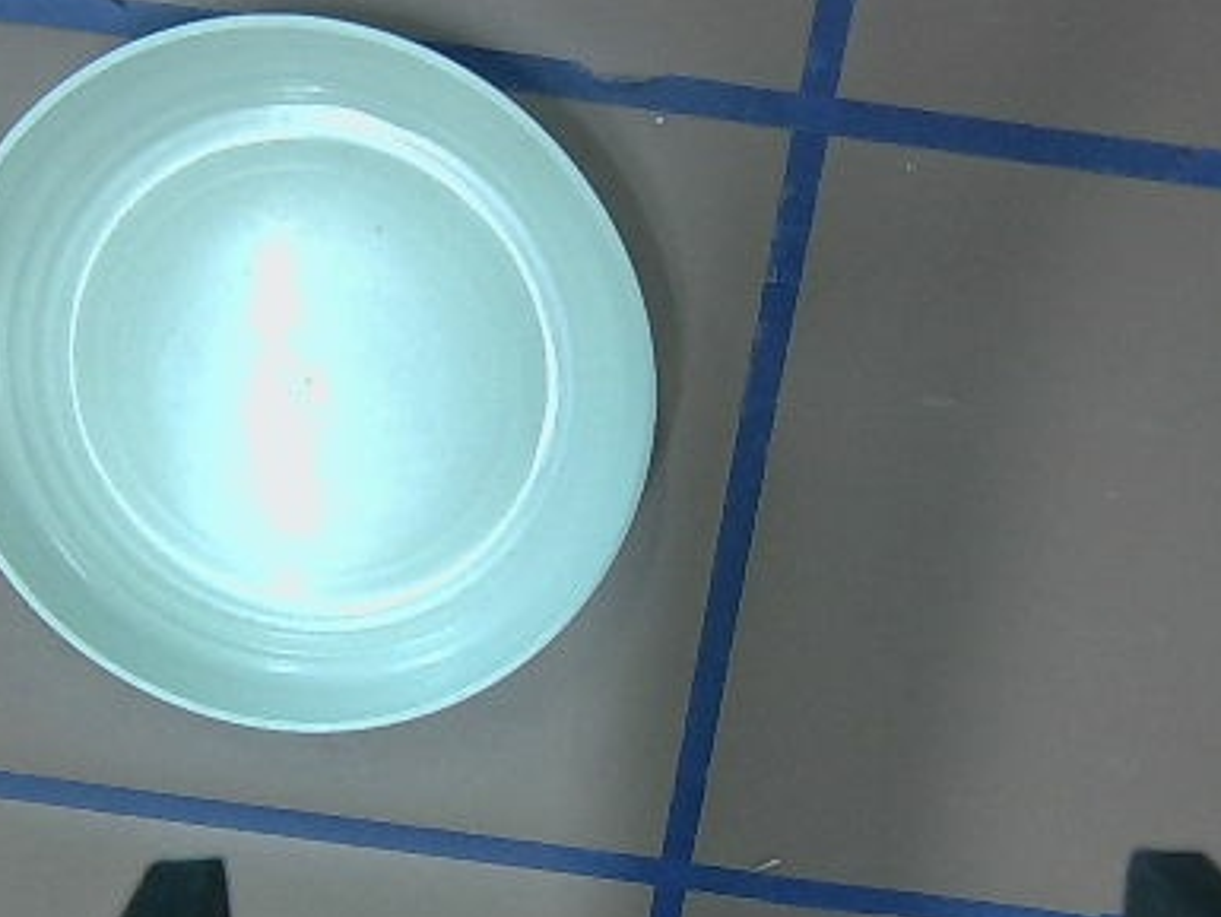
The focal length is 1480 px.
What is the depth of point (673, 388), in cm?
42.3
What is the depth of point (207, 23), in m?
0.37
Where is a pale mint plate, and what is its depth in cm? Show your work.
Location: (293, 356)
Endpoints: (293, 17), (293, 728)
Apparent size = 728 − 17 = 711 px
Physical size ≈ 19.6 cm
Depth = focal length × physical size ÷ apparent size = 1480 × 19.6 ÷ 711 = 40.8 cm
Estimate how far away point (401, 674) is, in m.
0.43
